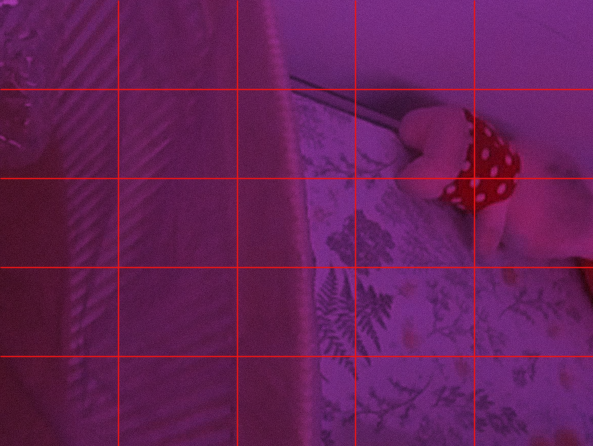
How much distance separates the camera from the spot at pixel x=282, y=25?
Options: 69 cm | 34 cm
69 cm
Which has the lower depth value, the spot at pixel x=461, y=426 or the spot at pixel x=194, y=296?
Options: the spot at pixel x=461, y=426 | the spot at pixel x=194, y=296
the spot at pixel x=194, y=296
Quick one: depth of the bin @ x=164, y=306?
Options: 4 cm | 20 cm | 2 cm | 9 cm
20 cm
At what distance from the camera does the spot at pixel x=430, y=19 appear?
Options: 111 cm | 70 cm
70 cm
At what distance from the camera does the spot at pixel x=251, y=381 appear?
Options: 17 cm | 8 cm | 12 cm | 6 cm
17 cm
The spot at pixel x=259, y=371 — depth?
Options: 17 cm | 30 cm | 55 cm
17 cm
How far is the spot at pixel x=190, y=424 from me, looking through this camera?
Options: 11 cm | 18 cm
18 cm
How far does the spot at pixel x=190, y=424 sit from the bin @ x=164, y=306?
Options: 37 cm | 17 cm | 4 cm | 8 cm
4 cm
